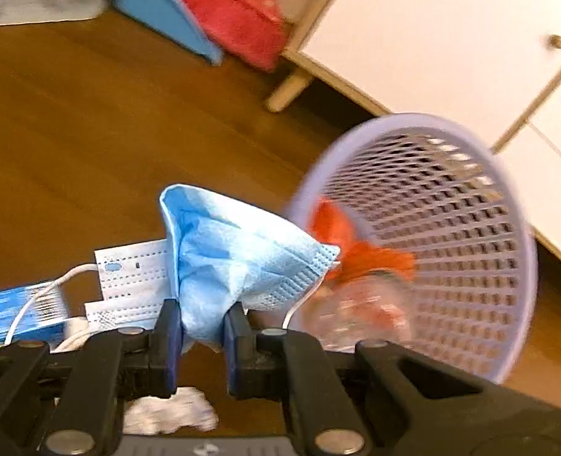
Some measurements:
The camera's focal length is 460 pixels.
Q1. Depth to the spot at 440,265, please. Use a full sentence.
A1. Seen from the camera, the spot at 440,265 lies at a depth of 446 millimeters.

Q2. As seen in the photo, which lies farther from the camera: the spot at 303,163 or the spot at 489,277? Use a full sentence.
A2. Ranking the spot at 303,163 and the spot at 489,277 by depth, the farther comes out as the spot at 303,163.

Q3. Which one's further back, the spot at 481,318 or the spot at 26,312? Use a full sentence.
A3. Between the spot at 481,318 and the spot at 26,312, the more distant from the lens is the spot at 481,318.

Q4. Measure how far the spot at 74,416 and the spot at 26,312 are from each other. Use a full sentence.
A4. The real-world distance between the spot at 74,416 and the spot at 26,312 is approximately 275 millimeters.

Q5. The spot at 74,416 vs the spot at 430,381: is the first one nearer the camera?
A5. Yes

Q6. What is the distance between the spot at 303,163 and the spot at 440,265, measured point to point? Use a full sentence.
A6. The direct distance between the spot at 303,163 and the spot at 440,265 works out to 355 millimeters.

